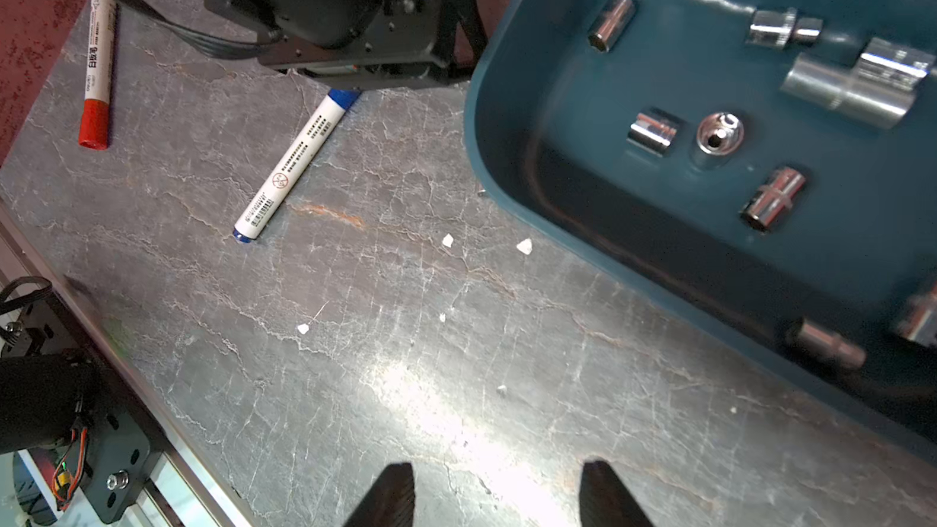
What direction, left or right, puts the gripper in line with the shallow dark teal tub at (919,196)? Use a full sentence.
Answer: Measured against the claw, the shallow dark teal tub at (919,196) lies right.
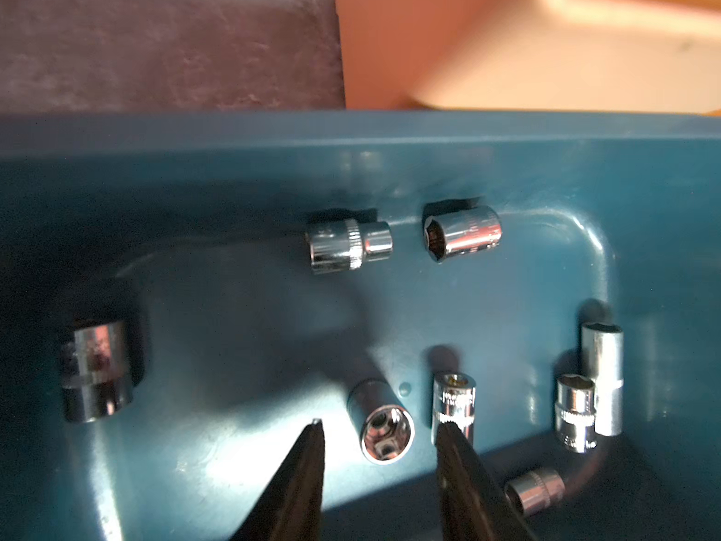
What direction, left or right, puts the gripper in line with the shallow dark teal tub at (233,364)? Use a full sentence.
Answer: Measured against the claw, the shallow dark teal tub at (233,364) lies left.
